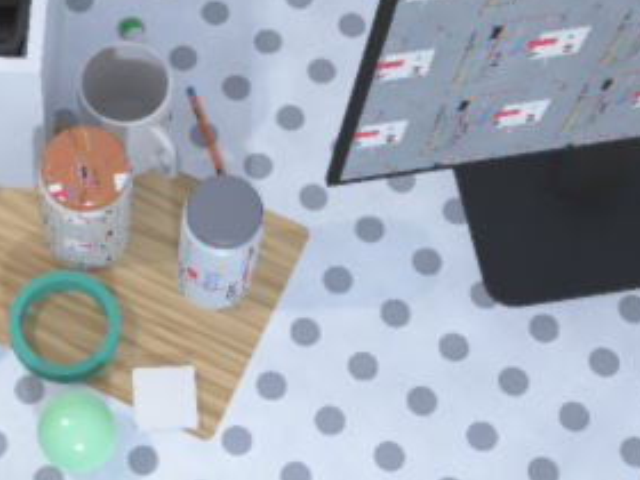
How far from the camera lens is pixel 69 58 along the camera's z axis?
4.900 ft

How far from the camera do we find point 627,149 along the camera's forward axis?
1410 millimetres

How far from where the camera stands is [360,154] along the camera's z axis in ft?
4.176

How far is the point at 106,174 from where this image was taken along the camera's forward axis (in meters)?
1.300

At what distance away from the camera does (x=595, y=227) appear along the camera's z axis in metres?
1.480

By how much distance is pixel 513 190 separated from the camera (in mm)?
1485

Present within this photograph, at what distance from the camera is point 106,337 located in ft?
4.496

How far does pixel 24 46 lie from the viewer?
56.02 inches
